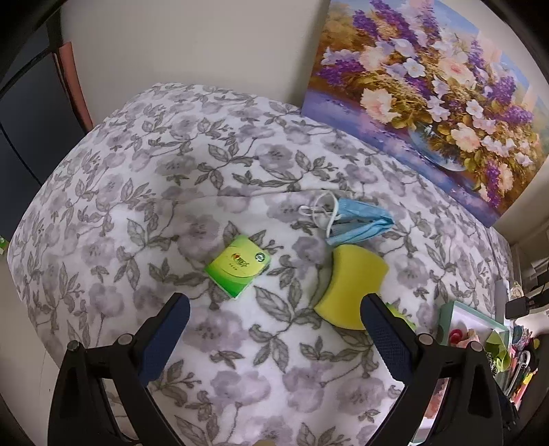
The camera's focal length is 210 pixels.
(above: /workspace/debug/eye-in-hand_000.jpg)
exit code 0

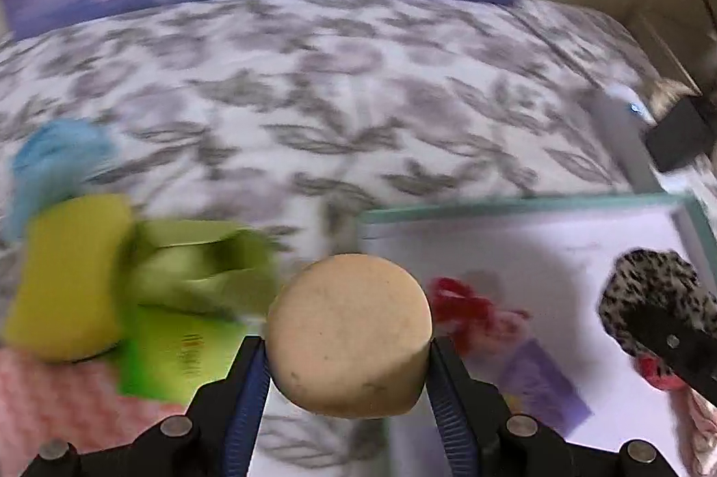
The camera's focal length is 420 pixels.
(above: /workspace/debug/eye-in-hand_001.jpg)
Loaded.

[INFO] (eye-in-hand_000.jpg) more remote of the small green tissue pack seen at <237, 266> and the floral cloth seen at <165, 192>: floral cloth
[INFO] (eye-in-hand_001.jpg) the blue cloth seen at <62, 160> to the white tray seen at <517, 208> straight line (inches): 11.1
